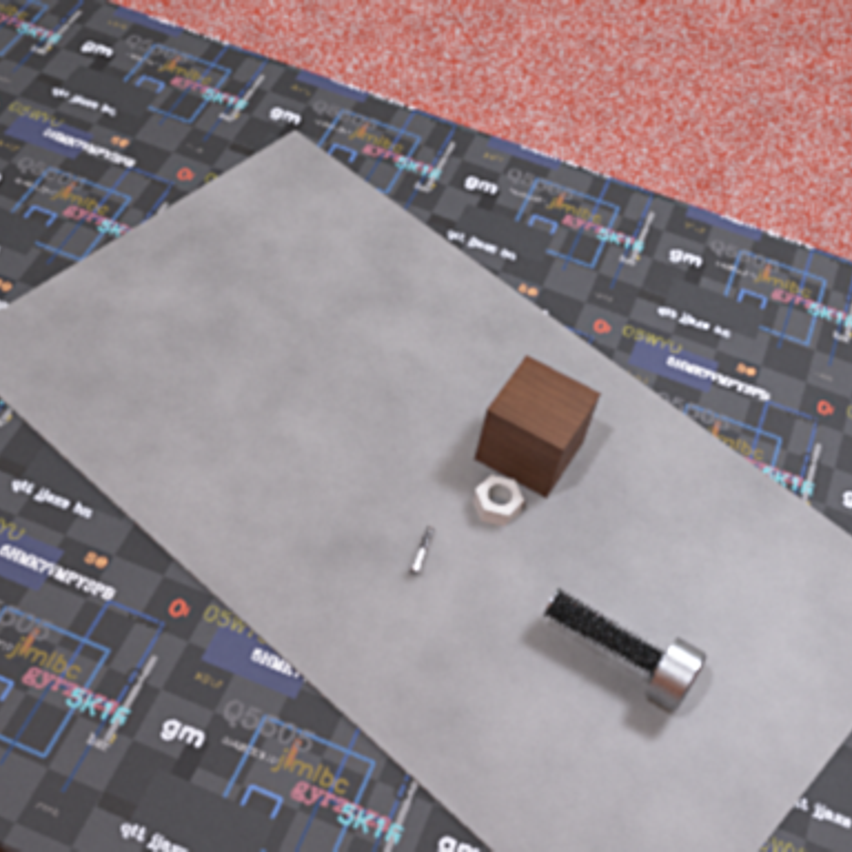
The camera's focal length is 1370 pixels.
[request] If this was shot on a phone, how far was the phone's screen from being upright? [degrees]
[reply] 52
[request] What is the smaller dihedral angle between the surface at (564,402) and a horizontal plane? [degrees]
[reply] 0
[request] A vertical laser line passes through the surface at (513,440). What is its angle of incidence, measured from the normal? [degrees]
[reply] 90
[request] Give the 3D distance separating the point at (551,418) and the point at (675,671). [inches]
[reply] 6.7
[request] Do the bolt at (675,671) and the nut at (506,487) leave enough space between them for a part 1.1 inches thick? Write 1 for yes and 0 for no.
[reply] 1
